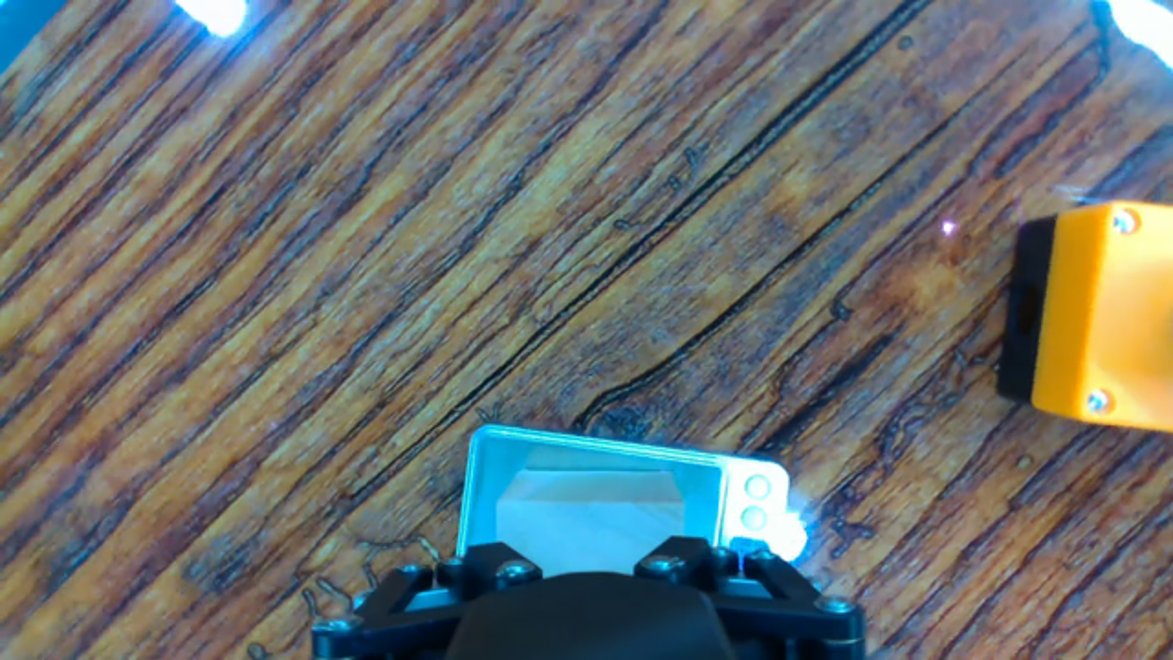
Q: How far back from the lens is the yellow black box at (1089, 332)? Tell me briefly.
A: I'd estimate 0.264 m.
